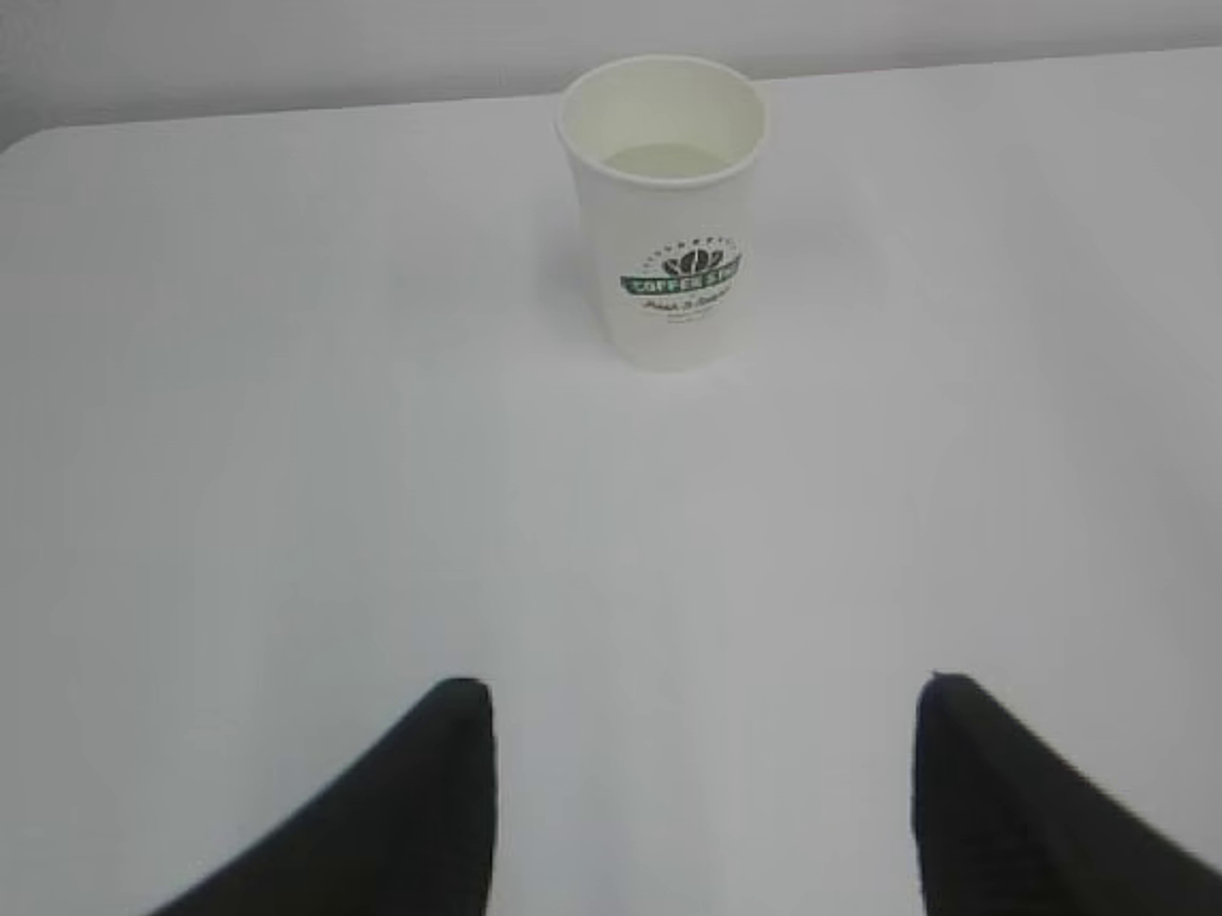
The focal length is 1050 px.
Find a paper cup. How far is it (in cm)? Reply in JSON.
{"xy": [664, 133], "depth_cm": 46.1}
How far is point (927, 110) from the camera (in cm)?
61.4
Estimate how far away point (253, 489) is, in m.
0.44
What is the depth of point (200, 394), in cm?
47.4
